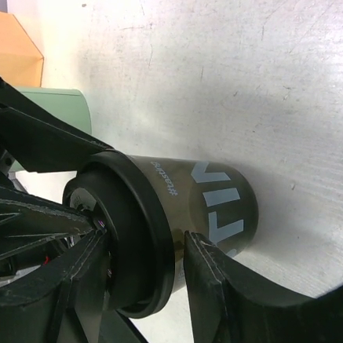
How much does the wrist need to advance for the fingertips to be even with the takeout coffee at (213, 196)?
[A] 1.0 centimetres
[B] 2.0 centimetres
B
The takeout coffee at (213, 196), relative to the gripper: left side or right side?
[A] right
[B] left
A
